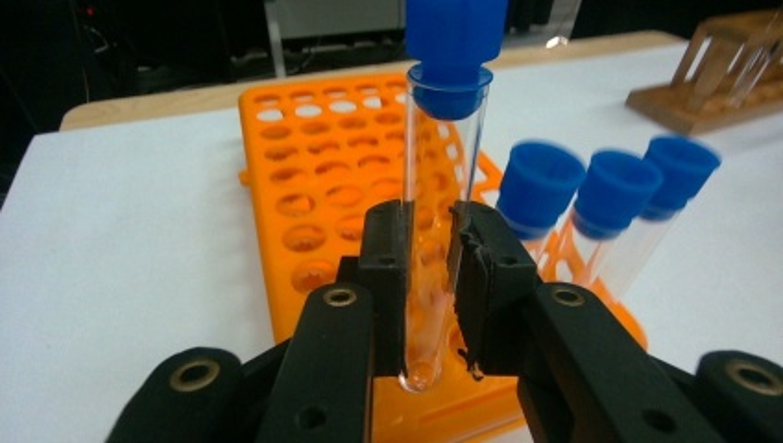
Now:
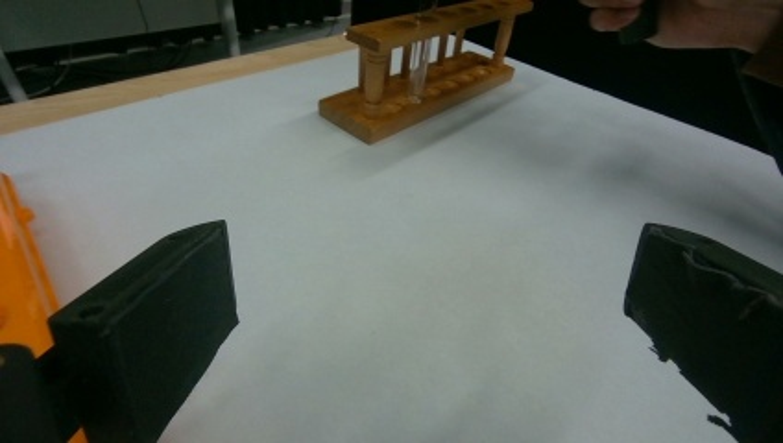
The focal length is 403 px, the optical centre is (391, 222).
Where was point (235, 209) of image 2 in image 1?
hidden
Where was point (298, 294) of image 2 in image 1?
[654, 248]
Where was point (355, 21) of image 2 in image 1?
[577, 30]
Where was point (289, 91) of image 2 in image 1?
[588, 81]
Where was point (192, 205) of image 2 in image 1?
hidden
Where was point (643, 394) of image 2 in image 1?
out of view
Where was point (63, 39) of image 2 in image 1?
[320, 30]
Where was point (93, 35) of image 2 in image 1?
[340, 29]
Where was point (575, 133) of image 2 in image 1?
out of view
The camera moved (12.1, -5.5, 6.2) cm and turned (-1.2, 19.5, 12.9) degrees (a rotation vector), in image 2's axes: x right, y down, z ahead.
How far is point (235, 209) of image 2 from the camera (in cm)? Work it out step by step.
In image 1: hidden, so can't triangulate
Depth ≈ 26.6 cm
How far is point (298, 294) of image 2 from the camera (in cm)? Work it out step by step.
In image 1: (654, 248)
Lens distortion: small
Without the rotation = (654, 248) rotated by (1.2, -19.5, -12.9) degrees = (488, 199)
Parallax in x = 488 − 298 = 190 px
Pixels from centre = 488 − 391 = 97 px
Depth = (focal length × move right − pixels from centre × move ahead) / parallax = (403 × 12.1 − 97 × 6.2) / 190 = (4876.3 − 601.4) / 190 = 4274.9 / 190 = 22.5 cm
